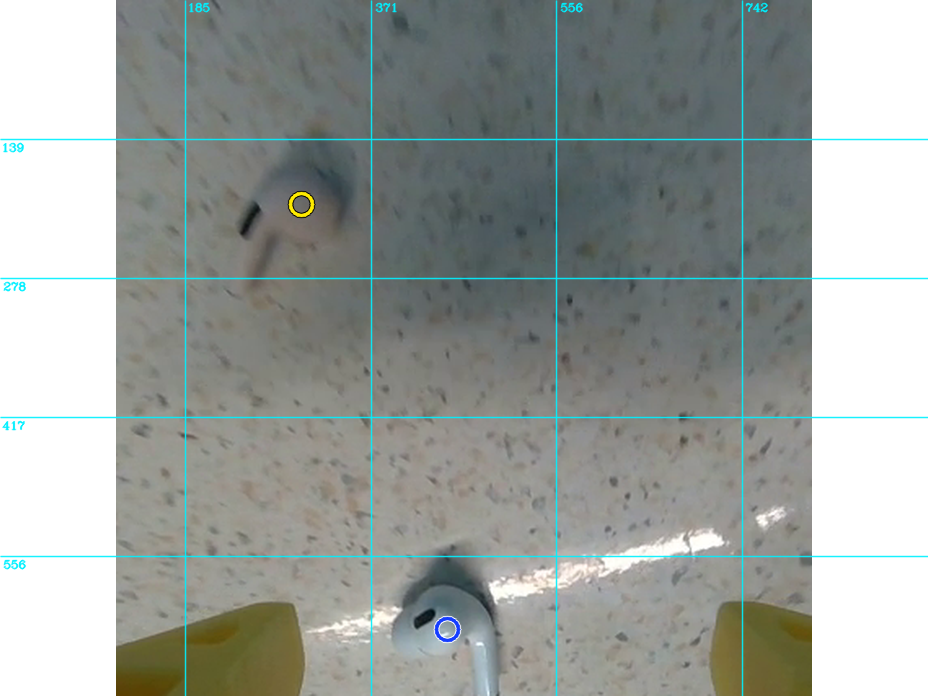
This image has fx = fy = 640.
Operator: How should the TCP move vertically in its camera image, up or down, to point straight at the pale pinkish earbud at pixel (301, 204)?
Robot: Up
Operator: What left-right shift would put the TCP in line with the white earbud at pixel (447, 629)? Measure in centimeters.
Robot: Left: 1.2 cm
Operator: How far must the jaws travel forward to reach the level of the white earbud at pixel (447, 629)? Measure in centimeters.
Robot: About 3.7 cm
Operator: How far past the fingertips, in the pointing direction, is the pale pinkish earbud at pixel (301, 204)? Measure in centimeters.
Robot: About 6.3 cm
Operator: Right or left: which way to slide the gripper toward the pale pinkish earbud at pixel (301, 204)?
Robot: Left
